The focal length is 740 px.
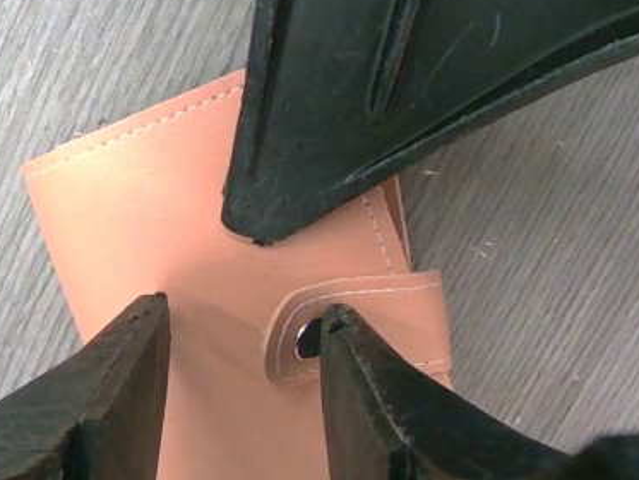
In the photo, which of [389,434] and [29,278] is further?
[29,278]

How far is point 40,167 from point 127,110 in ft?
0.092

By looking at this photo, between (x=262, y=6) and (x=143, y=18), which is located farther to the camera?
(x=143, y=18)

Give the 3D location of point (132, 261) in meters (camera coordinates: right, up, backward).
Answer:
(-0.038, -0.004, -0.149)

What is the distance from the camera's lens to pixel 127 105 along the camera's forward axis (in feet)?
0.552

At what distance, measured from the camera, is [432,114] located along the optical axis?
12.9 centimetres

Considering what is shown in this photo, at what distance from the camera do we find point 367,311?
0.153m

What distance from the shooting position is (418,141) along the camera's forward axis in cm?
13.1

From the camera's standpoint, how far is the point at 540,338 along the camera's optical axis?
0.190 m

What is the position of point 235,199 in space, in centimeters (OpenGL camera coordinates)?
(-1.6, 0.8, -13.9)

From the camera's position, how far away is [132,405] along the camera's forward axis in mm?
102

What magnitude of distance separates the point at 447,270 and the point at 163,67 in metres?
0.083

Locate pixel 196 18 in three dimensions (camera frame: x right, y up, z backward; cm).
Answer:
(-2.8, 5.1, -16.7)

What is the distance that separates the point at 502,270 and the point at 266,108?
8.3 centimetres

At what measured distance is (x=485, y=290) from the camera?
0.186 meters

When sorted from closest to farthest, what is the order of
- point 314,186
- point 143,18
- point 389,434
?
point 389,434 < point 314,186 < point 143,18

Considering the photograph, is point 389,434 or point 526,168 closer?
point 389,434

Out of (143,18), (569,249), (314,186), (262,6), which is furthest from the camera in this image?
(569,249)

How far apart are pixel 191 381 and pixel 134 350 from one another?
0.148 ft

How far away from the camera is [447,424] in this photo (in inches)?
3.41

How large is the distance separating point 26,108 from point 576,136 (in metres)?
0.130

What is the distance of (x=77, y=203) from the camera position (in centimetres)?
14.7

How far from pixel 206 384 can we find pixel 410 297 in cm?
4.6
